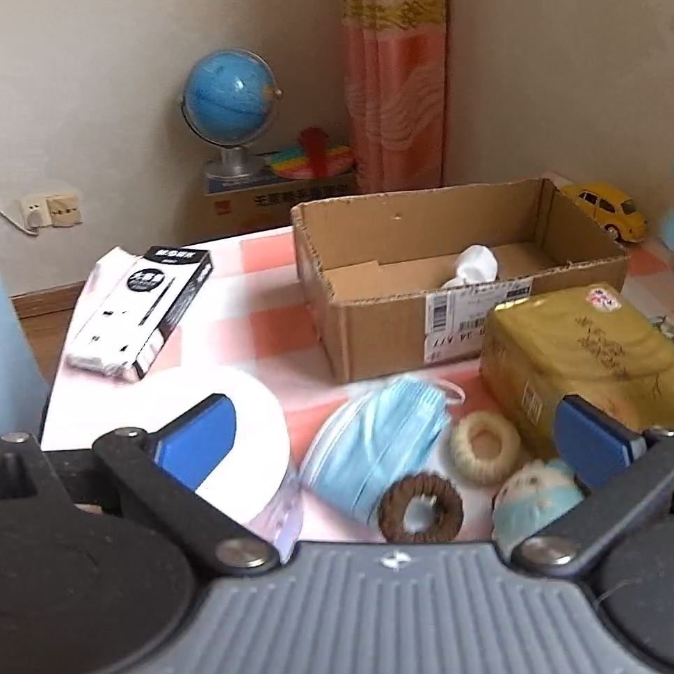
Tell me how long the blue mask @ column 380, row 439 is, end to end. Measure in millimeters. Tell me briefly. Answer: Around 86 millimeters long.
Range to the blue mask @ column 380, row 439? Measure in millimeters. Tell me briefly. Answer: Roughly 264 millimeters.
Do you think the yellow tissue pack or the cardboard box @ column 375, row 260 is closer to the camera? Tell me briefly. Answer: The yellow tissue pack, by the look of it.
